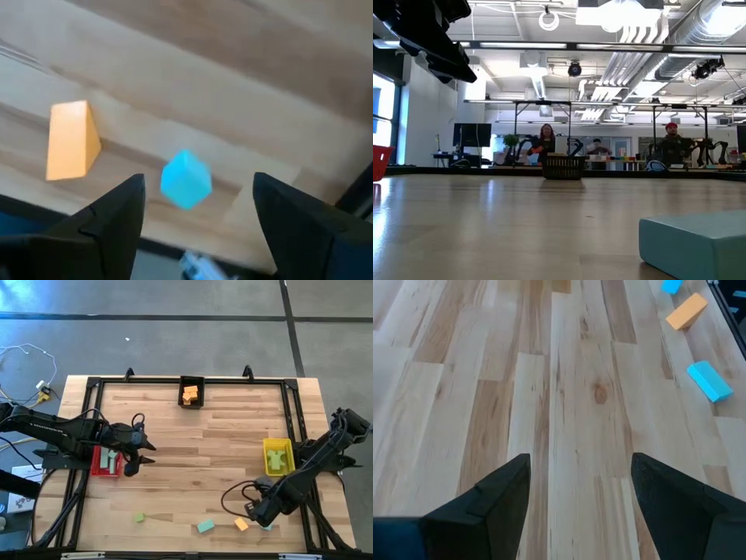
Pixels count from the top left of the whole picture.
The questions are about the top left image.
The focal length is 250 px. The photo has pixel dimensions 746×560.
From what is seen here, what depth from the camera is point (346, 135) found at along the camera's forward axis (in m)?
0.205

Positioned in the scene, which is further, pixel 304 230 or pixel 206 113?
pixel 206 113

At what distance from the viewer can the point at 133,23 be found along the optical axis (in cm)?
16.6

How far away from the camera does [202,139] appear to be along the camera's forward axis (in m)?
0.206

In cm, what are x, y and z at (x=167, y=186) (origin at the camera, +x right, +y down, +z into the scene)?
(-1.4, 3.5, 18.9)

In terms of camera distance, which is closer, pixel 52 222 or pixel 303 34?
pixel 303 34

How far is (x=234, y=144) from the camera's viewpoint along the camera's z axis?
208 mm

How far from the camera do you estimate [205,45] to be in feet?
0.570

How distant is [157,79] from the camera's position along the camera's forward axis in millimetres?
183

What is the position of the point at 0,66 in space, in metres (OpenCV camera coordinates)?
(-0.135, -0.053, 0.178)

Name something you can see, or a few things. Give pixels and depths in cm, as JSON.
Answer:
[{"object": "small teal cube", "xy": [186, 180], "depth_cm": 18.6}]

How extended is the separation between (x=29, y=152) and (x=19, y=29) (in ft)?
0.320

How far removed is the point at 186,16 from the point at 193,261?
0.231m

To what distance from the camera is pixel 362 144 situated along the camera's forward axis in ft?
0.686

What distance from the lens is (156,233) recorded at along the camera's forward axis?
25.4 cm

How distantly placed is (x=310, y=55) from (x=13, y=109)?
225 millimetres

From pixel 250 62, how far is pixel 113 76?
0.098 metres
